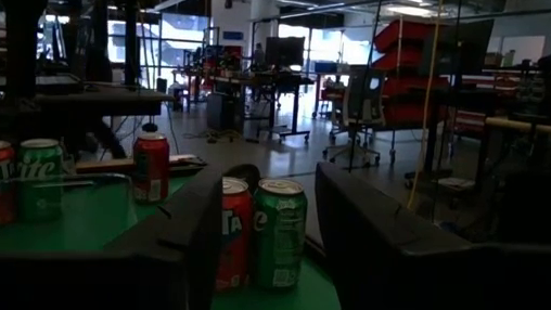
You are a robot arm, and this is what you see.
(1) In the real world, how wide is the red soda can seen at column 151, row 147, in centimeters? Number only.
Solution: 5.8
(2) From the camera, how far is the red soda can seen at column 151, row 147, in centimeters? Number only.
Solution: 63.3
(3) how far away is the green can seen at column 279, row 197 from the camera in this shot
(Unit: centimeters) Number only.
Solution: 40.1
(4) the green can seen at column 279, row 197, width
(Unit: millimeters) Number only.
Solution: 60
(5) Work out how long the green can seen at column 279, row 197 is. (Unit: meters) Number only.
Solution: 0.123
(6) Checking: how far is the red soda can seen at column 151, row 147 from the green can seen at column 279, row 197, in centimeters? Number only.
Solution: 30.5
